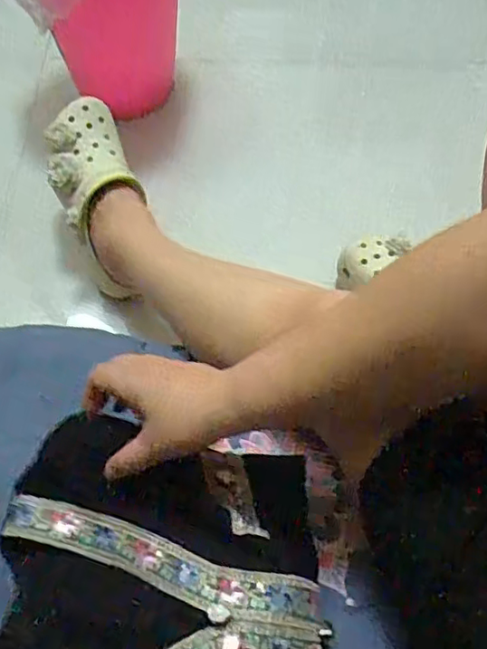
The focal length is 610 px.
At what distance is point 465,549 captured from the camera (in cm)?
46.1

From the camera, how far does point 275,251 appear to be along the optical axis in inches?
34.76

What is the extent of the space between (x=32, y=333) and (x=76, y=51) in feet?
1.727

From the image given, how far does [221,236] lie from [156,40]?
0.360m

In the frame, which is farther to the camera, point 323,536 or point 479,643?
point 323,536

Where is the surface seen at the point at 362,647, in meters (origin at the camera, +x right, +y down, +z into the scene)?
(0.096, 0.261, 0.488)

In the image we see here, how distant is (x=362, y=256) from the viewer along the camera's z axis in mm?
858

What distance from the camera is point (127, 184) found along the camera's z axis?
79.9cm

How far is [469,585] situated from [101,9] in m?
0.879

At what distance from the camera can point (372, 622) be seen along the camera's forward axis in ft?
1.605

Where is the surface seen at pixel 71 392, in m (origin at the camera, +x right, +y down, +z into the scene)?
(-0.179, 0.071, 0.624)

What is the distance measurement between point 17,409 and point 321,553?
32.7 centimetres

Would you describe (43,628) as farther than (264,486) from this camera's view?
No

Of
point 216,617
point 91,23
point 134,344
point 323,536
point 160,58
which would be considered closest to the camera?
point 216,617

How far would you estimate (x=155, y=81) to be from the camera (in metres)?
1.060

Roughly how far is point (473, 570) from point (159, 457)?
25.0cm

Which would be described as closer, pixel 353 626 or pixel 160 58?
pixel 353 626

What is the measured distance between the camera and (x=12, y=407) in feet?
1.993

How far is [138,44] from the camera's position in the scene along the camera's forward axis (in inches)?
38.54

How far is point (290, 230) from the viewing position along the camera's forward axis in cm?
85.1

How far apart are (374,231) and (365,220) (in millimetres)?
24

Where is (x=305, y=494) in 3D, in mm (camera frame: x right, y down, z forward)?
(55, 151, 539)

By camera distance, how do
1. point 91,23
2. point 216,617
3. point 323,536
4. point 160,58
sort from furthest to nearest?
point 160,58
point 91,23
point 323,536
point 216,617
